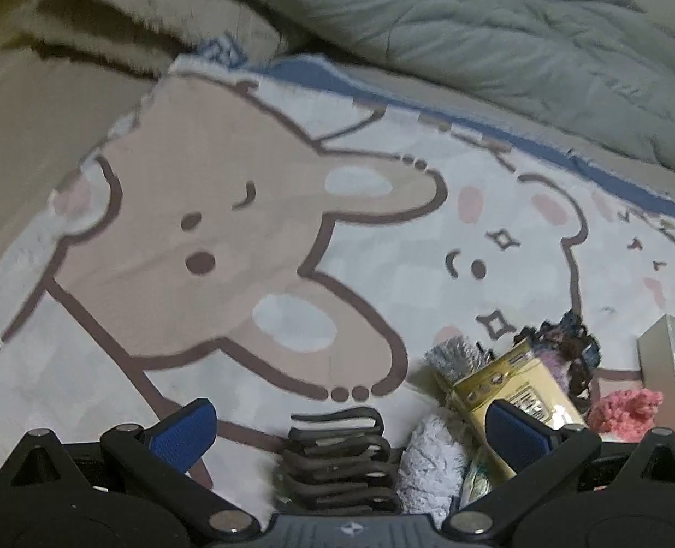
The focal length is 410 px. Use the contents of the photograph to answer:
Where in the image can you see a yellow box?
(509,390)

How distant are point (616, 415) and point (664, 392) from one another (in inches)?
3.46

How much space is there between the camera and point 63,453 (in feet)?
0.234

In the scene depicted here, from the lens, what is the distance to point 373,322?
12.06 inches

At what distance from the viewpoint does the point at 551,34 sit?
0.619 meters

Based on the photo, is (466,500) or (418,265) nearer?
(466,500)

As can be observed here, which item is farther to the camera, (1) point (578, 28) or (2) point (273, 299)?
(1) point (578, 28)

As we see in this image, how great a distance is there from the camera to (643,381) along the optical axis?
0.305 metres

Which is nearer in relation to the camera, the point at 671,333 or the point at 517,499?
the point at 517,499

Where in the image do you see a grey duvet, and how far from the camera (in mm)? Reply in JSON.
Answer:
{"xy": [461, 7], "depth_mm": 547}

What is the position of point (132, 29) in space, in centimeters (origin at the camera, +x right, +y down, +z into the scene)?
(-30.0, -36.6, 46.4)

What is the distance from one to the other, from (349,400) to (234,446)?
0.083 meters

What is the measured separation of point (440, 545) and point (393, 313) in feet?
0.865

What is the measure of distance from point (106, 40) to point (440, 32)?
511 millimetres

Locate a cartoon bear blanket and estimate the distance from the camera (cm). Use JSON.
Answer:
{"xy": [221, 236], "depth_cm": 33.8}

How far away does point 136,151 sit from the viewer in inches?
14.14

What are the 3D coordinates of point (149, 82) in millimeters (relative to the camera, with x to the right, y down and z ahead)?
(-263, -273, 485)

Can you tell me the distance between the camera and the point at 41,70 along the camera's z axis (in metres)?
0.465

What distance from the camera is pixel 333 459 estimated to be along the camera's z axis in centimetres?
20.8

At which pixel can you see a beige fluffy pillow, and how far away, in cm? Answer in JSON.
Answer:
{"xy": [132, 13], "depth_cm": 43.2}

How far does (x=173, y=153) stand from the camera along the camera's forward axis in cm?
37.6
